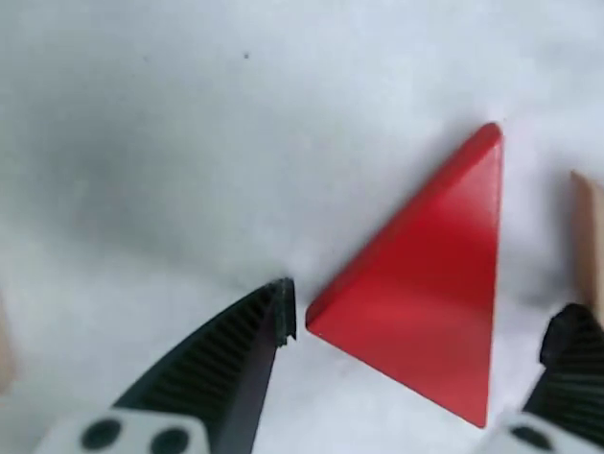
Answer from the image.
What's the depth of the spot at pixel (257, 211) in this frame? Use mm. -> 120 mm
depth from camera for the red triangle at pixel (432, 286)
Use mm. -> 118 mm
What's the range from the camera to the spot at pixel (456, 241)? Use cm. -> 11 cm
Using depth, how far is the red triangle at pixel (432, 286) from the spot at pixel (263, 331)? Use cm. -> 5 cm
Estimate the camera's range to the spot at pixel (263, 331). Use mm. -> 109 mm
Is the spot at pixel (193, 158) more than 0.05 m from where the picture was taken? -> yep
